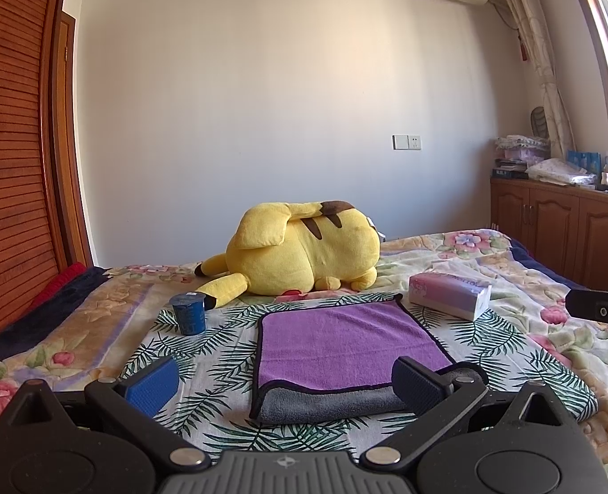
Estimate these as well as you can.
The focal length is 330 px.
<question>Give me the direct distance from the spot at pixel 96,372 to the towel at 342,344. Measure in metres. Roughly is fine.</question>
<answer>Best guess: 0.41 metres.</answer>
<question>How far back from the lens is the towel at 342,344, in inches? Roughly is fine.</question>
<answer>I'd say 19 inches.</answer>
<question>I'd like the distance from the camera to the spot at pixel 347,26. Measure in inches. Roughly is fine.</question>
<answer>The camera is 62 inches from the spot at pixel 347,26.</answer>
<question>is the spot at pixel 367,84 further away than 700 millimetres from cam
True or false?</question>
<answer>true</answer>
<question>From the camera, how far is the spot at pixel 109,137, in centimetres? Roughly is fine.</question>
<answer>159 centimetres, roughly.</answer>
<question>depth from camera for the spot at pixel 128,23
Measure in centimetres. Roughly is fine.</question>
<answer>Roughly 143 centimetres from the viewpoint.</answer>
